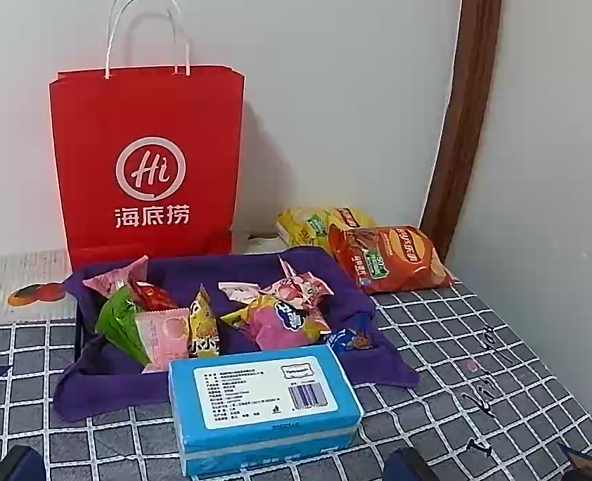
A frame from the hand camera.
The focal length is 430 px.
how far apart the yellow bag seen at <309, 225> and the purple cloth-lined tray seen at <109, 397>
Roughly 40.2 centimetres in a straight line.

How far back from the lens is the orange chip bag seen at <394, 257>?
I'd say 63.0 centimetres.

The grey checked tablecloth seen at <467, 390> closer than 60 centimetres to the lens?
yes

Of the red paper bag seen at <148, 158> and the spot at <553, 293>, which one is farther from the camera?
Farther: the spot at <553, 293>

